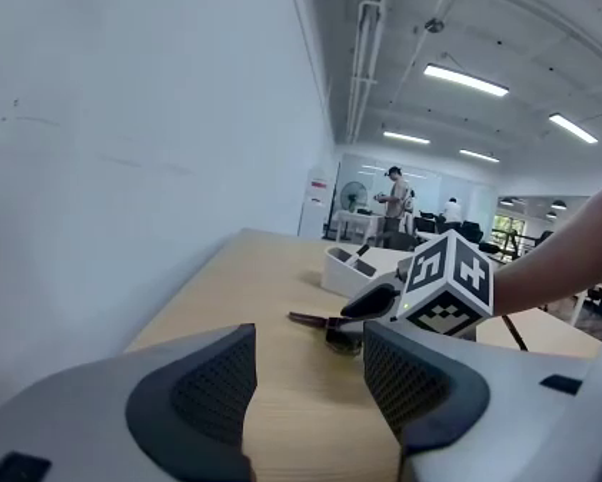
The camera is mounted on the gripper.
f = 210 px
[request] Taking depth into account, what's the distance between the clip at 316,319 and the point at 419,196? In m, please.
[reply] ~5.03 m.
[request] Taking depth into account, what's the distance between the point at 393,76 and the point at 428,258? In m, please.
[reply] ~4.83 m.
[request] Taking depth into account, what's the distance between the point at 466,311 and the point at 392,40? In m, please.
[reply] ~4.16 m.
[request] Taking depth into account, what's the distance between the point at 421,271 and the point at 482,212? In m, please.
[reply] ~5.76 m.
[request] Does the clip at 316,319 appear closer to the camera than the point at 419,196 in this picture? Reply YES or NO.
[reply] YES.
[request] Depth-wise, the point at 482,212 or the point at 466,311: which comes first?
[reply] The point at 466,311.
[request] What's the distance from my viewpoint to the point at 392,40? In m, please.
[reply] ~2.42 m.
